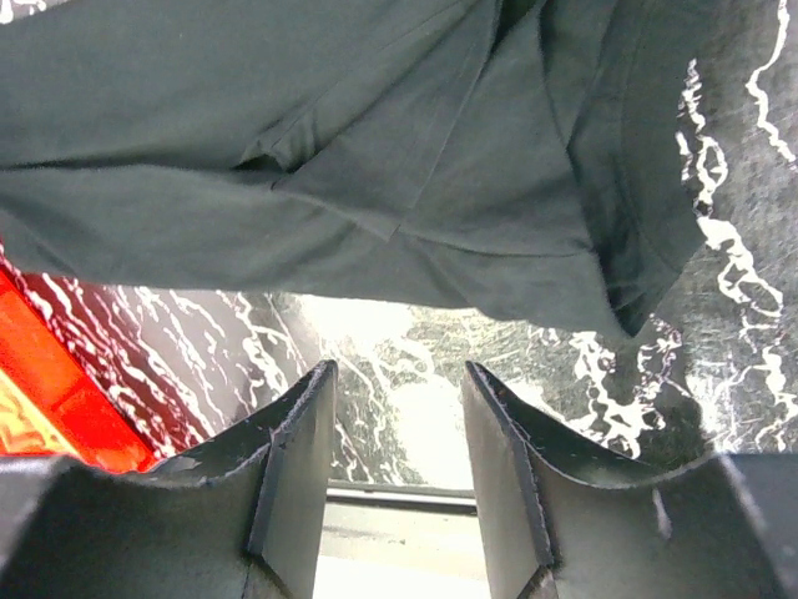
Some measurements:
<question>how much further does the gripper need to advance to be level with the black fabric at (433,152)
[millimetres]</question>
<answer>Still 172 mm.</answer>
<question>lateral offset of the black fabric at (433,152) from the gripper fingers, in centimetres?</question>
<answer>Roughly 2.0 cm to the right for the black fabric at (433,152).</answer>
